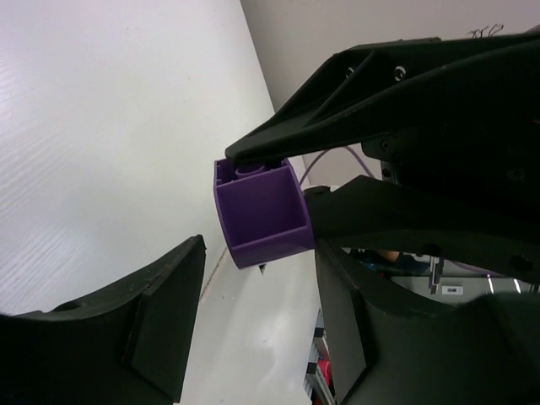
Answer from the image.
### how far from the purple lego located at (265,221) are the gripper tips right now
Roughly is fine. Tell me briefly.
The purple lego located at (265,221) lies roughly 0.03 m from the fingertips.

